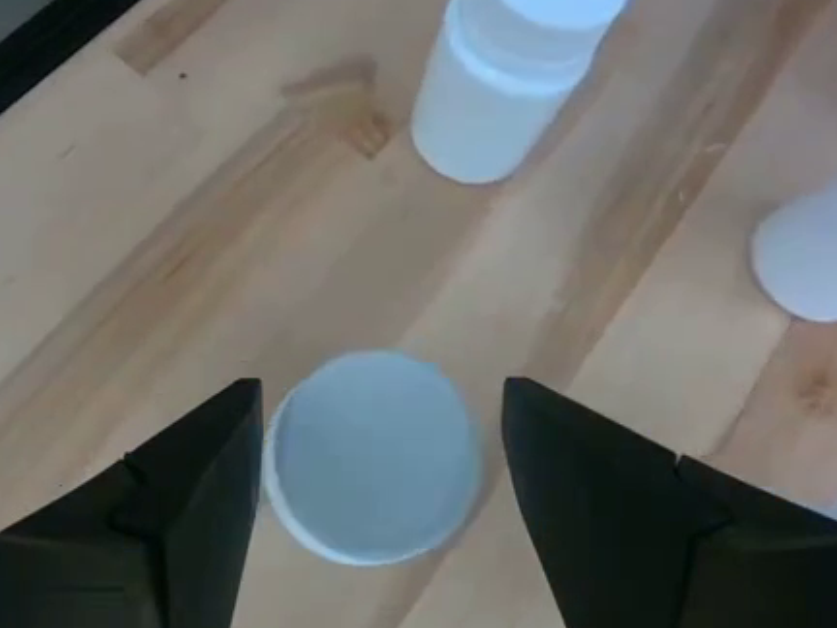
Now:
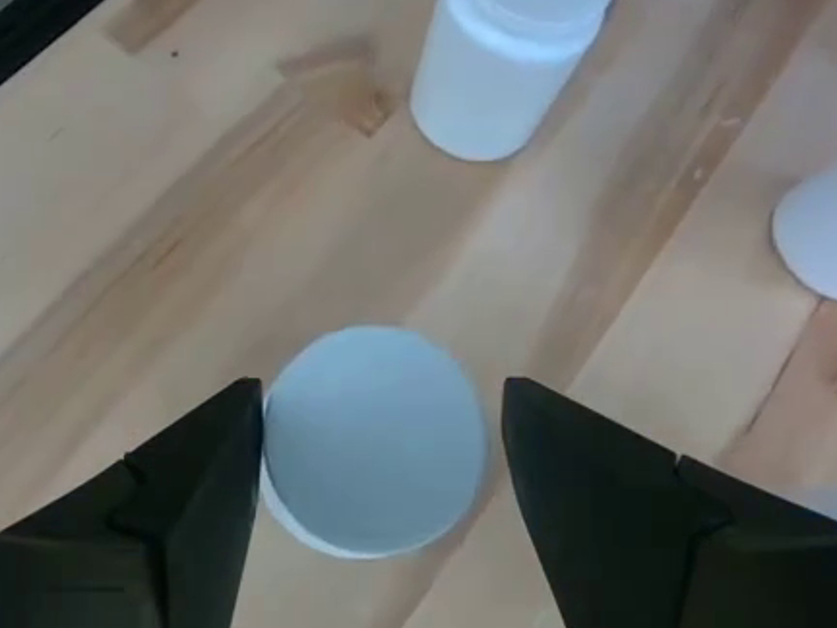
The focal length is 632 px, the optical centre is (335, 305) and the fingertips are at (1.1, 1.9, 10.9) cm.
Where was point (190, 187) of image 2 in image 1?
[197, 205]
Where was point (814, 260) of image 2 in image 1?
[789, 281]
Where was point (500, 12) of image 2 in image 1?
[496, 51]
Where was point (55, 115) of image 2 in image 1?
[67, 133]
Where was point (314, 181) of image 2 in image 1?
[317, 201]
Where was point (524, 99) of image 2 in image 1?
[516, 129]
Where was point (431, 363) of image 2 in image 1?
[425, 382]
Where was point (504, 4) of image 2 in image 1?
[500, 45]
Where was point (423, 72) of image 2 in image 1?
[423, 100]
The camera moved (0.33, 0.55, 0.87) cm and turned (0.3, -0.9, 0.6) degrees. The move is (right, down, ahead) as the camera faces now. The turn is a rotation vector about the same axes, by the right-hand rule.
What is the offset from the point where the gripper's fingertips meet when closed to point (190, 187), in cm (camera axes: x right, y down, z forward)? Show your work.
Same point in image 1: (197, 205)
Lens distortion: small
With the camera's turn undone = (197, 205) rotated by (-0.3, 0.9, -0.6) degrees = (206, 210)
Shift in y = 210 - 187 = 23 px
Pixels from centre = 210 - 305 = -95 px
Depth = (focal length × move down - pixels from centre × move ahead) / shift = (632 × 0.55 - (-95) × 0.87) / 23 = (347.6 - (-82.65)) / 23 = 430.25 / 23 = 18.7 cm
Right of the camera = (x - centre x) × depth / focal length = (190 - 335) × 18.7 / 632 = -4.3 cm
Down from the camera = (y - centre y) × depth / focal length = (187 - 305) × 18.7 / 632 = -3.5 cm
From the fingertips = (right, down, depth) - fingertips = (-4.3, -3.5, 18.7) - (1.1, 1.9, 10.9) = (-5.4, -5.4, 7.8) cm
Between the fingers? no
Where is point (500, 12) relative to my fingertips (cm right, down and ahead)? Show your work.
Same point in image 1: (496, 51)
Lens distortion: small
With the camera's turn undone = (496, 51) rotated by (-0.3, 0.9, -0.6) degrees = (504, 52)
Shift in y = 52 - 12 = 40 px
Pixels from centre = 52 - 305 = -253 px
Depth = (focal length × move down - pixels from centre × move ahead) / shift = (632 × 0.55 - (-253) × 0.87) / 40 = (347.6 - (-220.11)) / 40 = 567.71 / 40 = 14.2 cm
Right of the camera = (x - centre x) × depth / focal length = (500 - 335) × 14.2 / 632 = 3.7 cm
Down from the camera = (y - centre y) × depth / focal length = (12 - 305) × 14.2 / 632 = -6.6 cm
From the fingertips = (right, down, depth) - fingertips = (3.7, -6.6, 14.2) - (1.1, 1.9, 10.9) = (2.6, -8.5, 3.3) cm
Between the fingers? no
